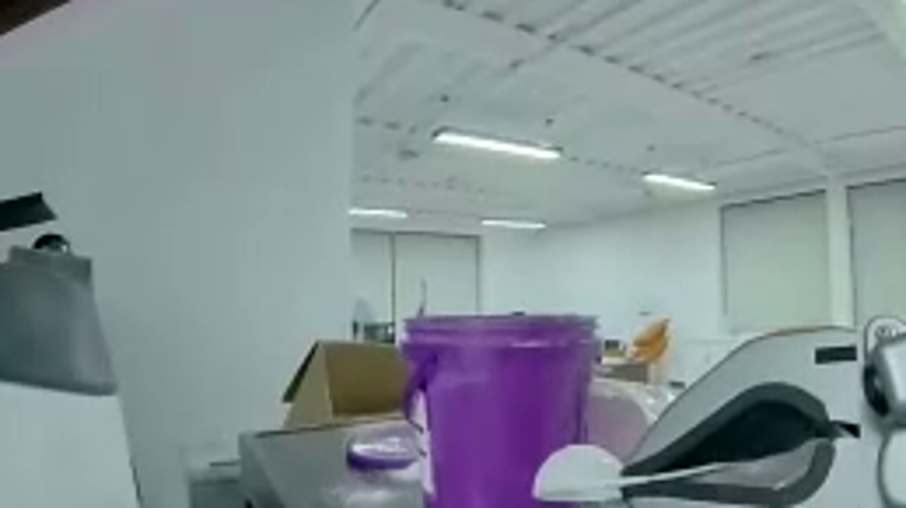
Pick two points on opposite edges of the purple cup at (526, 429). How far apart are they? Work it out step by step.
Actual size ≈ 12.3 cm
Opposite edges: (424, 433), (585, 428)
Size in the image = √((585 − 424)² + (433 − 428)²) = 161 px
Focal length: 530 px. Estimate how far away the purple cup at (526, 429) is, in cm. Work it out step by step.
Distance from the camera = focal length × actual size ÷ size in the image = 530 × 12.3 ÷ 161 = 40.5 cm
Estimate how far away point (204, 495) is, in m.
1.036
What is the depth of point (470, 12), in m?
2.711
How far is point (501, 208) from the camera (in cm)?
470.1
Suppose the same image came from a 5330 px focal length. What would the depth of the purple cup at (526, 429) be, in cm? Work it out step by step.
Distance from the camera = focal length × actual size ÷ size in the image = 5330 × 12.3 ÷ 161 = 407.2 cm
